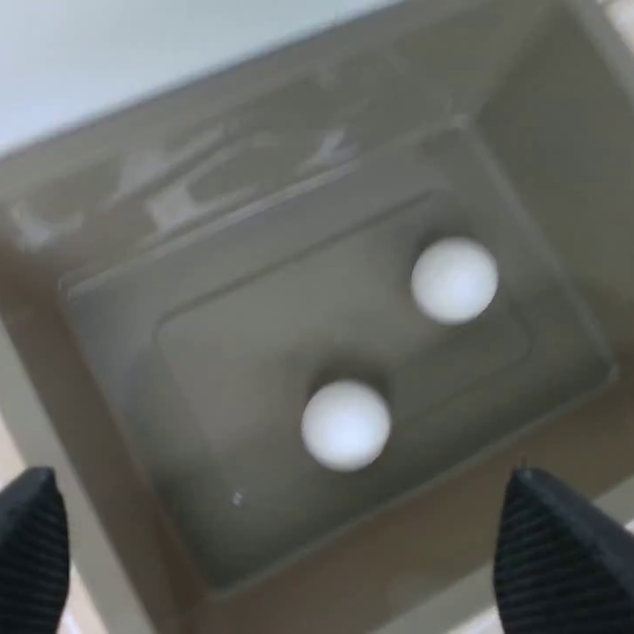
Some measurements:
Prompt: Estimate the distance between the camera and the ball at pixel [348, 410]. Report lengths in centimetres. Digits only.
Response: 34.6

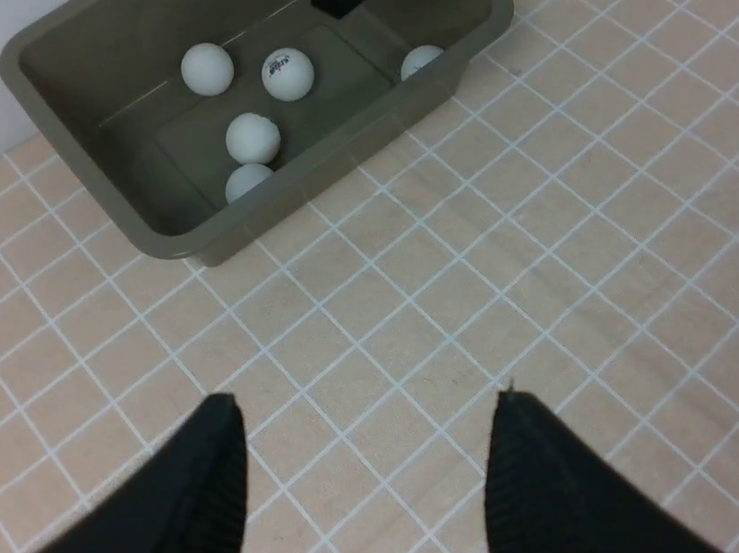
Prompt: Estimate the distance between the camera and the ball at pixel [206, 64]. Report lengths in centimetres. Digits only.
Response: 61.7

